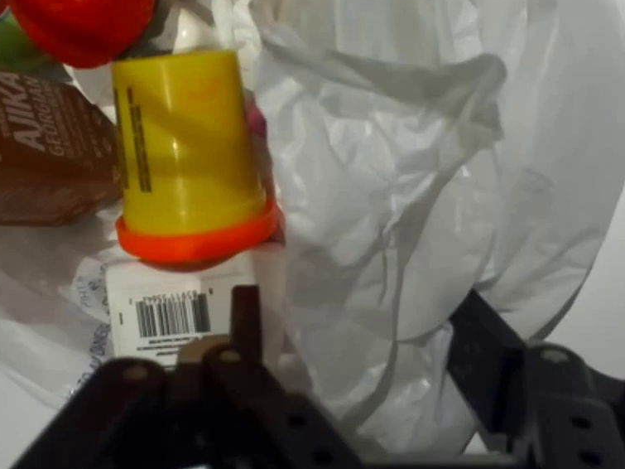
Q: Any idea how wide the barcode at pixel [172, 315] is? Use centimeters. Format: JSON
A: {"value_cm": 1.3}
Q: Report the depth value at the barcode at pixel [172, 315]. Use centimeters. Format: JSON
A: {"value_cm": 18.9}
